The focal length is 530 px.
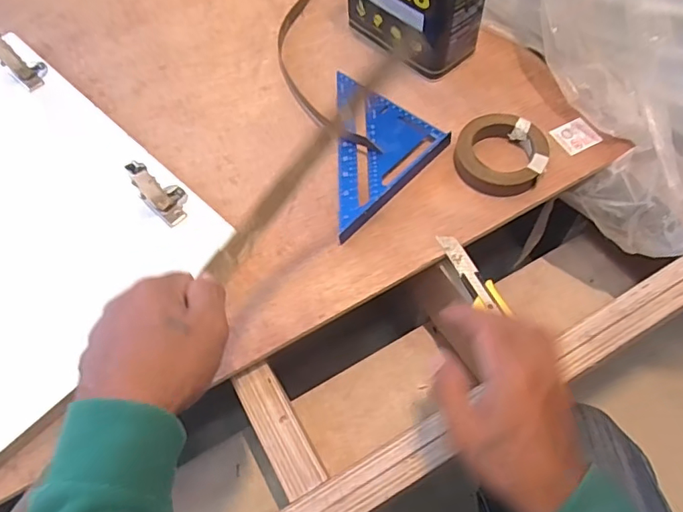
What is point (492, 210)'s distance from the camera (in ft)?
1.876

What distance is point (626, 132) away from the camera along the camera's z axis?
1.977 ft

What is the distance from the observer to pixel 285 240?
566mm

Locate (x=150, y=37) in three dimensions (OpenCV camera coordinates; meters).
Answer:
(-0.264, -0.302, 0.732)

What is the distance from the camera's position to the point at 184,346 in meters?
0.331

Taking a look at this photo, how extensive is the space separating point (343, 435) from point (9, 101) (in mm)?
583

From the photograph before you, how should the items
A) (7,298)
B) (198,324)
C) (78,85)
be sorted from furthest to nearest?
(78,85) → (7,298) → (198,324)

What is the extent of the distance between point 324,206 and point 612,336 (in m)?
0.318

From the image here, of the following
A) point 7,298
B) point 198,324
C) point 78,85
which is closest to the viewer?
point 198,324

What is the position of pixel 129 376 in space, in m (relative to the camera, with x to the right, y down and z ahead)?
(-0.124, 0.071, 0.311)

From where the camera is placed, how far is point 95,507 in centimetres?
25.8

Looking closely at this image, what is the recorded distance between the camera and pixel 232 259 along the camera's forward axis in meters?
0.420

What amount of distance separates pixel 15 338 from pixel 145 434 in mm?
319

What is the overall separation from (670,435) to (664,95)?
0.477 m

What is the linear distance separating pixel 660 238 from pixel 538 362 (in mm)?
309

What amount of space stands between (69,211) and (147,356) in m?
0.341

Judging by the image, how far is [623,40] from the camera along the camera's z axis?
1.899 feet

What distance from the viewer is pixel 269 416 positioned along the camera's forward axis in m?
0.503

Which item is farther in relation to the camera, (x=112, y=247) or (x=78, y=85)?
(x=78, y=85)

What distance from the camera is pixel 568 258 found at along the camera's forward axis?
2.418 ft

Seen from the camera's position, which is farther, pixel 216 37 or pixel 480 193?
pixel 216 37

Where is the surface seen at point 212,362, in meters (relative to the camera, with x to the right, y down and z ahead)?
(-0.082, 0.068, 0.338)

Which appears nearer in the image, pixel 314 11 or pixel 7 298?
pixel 7 298
